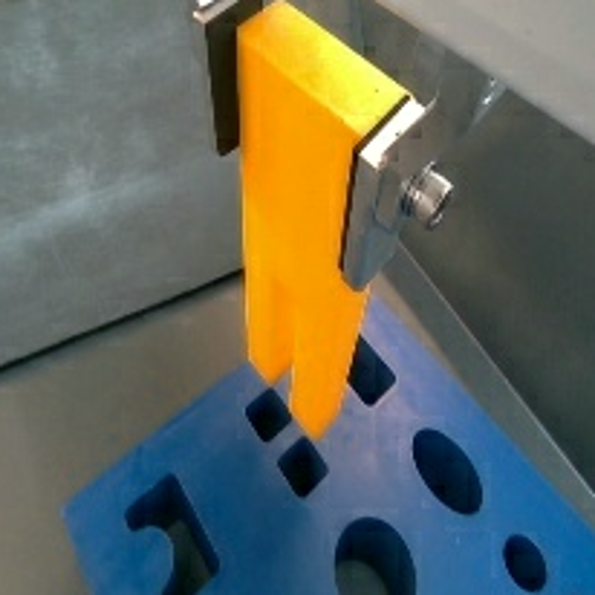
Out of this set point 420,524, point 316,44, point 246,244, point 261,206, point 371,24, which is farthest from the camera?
point 371,24

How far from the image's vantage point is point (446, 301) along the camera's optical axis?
0.41m

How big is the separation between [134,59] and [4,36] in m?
0.10

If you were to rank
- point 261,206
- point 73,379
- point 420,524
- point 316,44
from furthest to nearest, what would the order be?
1. point 73,379
2. point 420,524
3. point 261,206
4. point 316,44

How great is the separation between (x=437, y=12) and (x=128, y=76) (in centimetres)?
34.8

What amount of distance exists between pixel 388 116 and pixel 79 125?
311 mm

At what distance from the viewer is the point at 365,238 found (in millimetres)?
126

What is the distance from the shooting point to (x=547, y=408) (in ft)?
1.15

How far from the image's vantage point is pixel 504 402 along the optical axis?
36.1cm

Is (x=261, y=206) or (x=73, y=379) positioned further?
(x=73, y=379)

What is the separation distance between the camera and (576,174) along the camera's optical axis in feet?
1.03

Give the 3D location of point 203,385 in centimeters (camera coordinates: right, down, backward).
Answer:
(-7.2, 5.0, -34.3)

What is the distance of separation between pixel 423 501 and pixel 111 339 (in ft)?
0.81

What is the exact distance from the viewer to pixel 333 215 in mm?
138

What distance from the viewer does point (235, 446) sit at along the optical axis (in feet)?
0.88

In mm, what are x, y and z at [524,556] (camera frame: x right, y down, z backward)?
(127, 109, -262)

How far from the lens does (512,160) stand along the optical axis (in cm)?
34.8

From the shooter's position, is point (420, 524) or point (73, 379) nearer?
point (420, 524)

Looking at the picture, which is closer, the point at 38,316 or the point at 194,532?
the point at 194,532

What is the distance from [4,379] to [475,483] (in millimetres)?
333

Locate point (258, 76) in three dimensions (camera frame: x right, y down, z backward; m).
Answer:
(-0.012, -0.050, -0.133)

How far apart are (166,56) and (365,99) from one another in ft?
1.01

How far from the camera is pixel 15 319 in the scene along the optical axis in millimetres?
329
